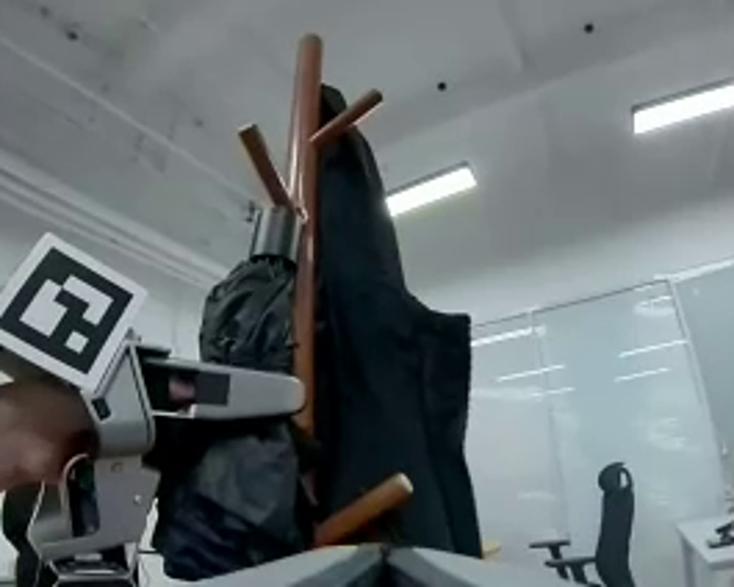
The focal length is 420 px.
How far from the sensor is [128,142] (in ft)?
8.94

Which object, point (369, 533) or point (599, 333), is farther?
point (599, 333)

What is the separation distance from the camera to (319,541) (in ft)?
0.95

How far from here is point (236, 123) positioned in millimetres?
3218

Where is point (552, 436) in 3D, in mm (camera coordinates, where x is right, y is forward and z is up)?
(1407, 2888, -1057)

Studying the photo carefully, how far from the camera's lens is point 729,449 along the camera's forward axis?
2129 millimetres

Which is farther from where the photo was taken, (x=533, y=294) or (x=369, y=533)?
(x=533, y=294)

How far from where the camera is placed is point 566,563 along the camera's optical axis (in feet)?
5.89

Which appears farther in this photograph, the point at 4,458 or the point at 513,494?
the point at 513,494

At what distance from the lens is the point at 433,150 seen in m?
3.40

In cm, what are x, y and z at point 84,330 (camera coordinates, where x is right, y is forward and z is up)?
(-14.2, 18.8, -1.6)

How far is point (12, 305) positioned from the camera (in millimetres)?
171

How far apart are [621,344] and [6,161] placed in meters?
4.19

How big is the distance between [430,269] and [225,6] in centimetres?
268.6

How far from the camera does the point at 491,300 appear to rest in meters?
3.52

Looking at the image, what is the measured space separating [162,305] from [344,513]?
3456 millimetres

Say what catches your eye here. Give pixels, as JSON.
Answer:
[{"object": "stand", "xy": [303, 203]}]

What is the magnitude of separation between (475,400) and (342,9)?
118.38 inches
